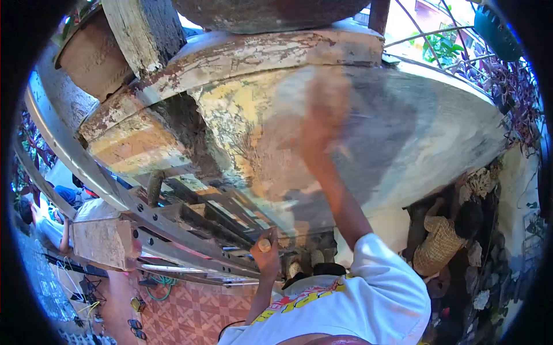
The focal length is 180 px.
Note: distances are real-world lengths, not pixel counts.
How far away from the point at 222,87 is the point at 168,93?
0.316 ft

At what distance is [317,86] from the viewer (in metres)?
0.26

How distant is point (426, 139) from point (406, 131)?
15.2 cm

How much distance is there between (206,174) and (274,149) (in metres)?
0.22

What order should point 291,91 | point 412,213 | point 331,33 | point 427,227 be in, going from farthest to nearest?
point 412,213 > point 427,227 > point 291,91 > point 331,33

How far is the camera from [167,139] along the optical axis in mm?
311

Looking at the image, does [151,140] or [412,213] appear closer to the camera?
[151,140]

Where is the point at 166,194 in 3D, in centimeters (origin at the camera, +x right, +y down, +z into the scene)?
(-34.7, 4.8, 44.4)

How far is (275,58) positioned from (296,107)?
0.10 m

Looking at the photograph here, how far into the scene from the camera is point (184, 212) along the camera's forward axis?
35.3 cm

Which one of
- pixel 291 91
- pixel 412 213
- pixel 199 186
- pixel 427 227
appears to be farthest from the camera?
pixel 412 213

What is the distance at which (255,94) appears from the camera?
26.4cm

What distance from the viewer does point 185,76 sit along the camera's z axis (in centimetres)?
20.4

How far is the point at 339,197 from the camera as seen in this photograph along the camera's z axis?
0.37 m

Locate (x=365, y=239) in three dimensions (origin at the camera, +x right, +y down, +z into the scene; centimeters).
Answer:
(18.7, 13.9, 34.9)

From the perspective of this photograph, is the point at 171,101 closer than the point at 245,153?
Yes

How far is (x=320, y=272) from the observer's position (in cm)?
120.9

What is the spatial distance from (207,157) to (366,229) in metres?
0.43

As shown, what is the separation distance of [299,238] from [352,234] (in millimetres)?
1379

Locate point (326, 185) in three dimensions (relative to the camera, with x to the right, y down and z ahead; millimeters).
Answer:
(94, 15, 366)

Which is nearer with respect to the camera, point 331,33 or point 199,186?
point 331,33

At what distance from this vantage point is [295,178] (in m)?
0.57

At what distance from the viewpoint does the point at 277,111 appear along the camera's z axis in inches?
12.02
